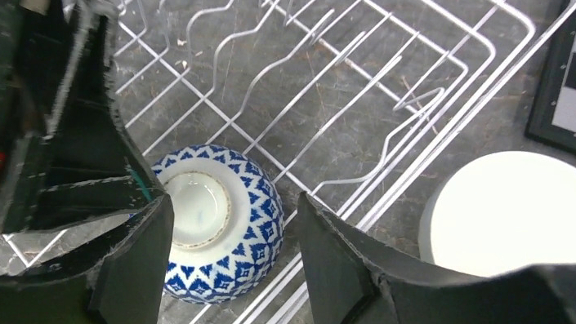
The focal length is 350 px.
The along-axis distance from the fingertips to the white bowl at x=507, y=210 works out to 0.04 m.
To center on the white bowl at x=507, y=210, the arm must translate right.
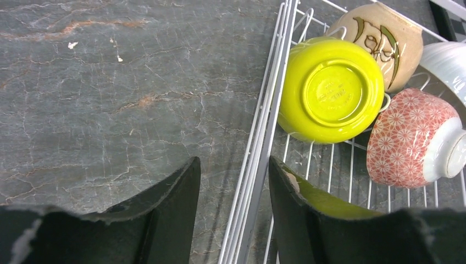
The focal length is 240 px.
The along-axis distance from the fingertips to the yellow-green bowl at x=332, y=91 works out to 0.08 m.
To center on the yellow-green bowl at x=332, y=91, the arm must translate right.
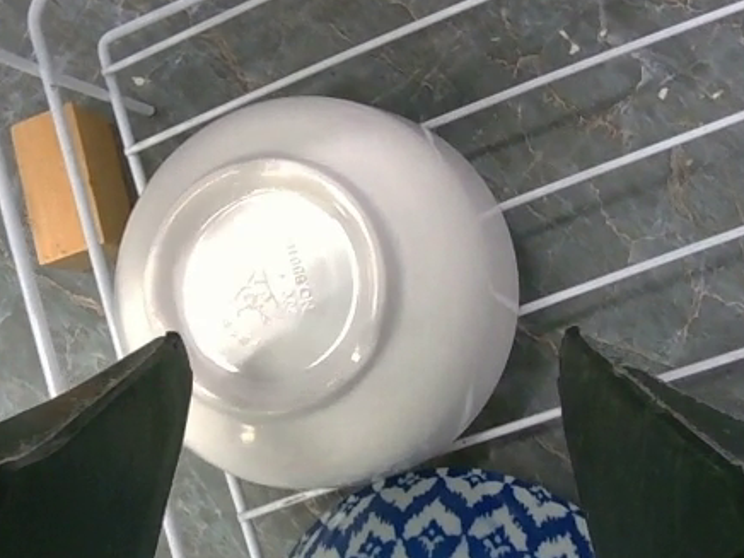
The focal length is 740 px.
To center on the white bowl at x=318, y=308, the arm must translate left.
